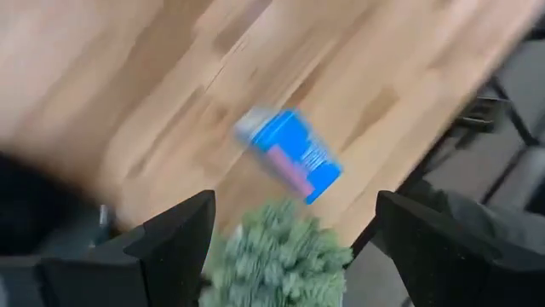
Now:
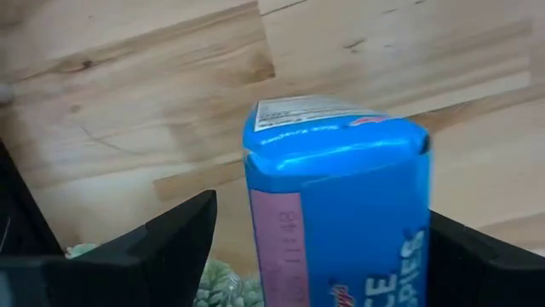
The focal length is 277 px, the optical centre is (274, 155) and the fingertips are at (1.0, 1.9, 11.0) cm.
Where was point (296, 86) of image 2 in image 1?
[241, 109]
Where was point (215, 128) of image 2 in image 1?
[219, 151]
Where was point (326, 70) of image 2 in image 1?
[248, 94]
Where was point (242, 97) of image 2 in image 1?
[221, 130]
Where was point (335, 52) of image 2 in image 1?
[246, 84]
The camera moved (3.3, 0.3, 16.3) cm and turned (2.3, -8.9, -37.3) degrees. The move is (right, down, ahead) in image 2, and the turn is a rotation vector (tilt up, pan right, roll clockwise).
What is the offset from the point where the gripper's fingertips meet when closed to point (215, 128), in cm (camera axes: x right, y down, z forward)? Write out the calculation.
Match in image 1: (219, 151)
Lens distortion: small
Corrected for the turn = (219, 151) rotated by (-2.3, 8.9, 37.3) degrees = (270, 143)
Shift in x = 270 - 215 = 55 px
Pixels from centre = 270 - 274 = -4 px
Depth = (focal length * move right - pixels from centre * move ahead) / shift = (277 * 3.3 - (-4) * 16.3) / 55 = (914.1 - (-65.2)) / 55 = 979.3 / 55 = 17.8 cm
Right of the camera = (x - centre x) * depth / focal length = (215 - 274) * 17.8 / 277 = -3.8 cm
Down from the camera = (y - centre y) * depth / focal length = (128 - 155) * 17.8 / 277 = -1.7 cm
From the fingertips = (right, down, depth) - fingertips = (-3.8, -1.7, 17.8) - (1.0, 1.9, 11.0) = (-4.8, -3.6, 6.8) cm
Between the fingers? no
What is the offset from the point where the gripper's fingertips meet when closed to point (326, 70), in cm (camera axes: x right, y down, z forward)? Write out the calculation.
Match in image 1: (248, 94)
Lens distortion: small
Corrected for the turn = (248, 94) rotated by (-2.3, 8.9, 37.3) degrees = (327, 115)
Shift in y = 115 - 70 = 45 px
Pixels from centre = 115 - 155 = -40 px
Depth = (focal length * move down - pixels from centre * move ahead) / shift = (277 * 0.3 - (-40) * 16.3) / 45 = (83.1 - (-652)) / 45 = 735.1 / 45 = 16.3 cm
Right of the camera = (x - centre x) * depth / focal length = (326 - 274) * 16.3 / 277 = 3.1 cm
Down from the camera = (y - centre y) * depth / focal length = (70 - 155) * 16.3 / 277 = -5.0 cm
From the fingertips = (right, down, depth) - fingertips = (3.1, -5.0, 16.3) - (1.0, 1.9, 11.0) = (2.1, -6.9, 5.3) cm
Between the fingers? no
